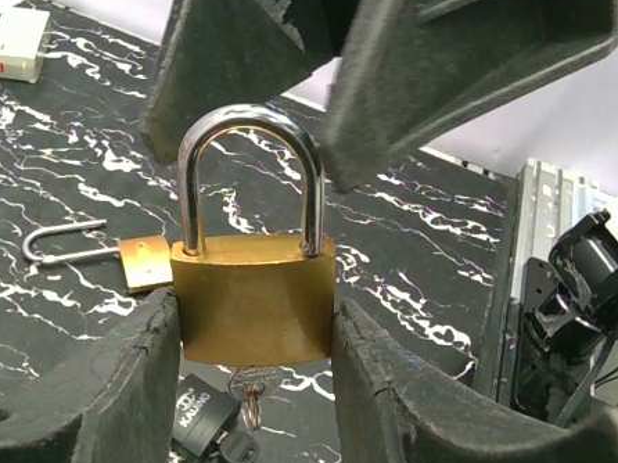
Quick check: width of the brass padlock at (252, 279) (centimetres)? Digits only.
3.1
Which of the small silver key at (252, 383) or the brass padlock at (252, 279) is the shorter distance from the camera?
brass padlock
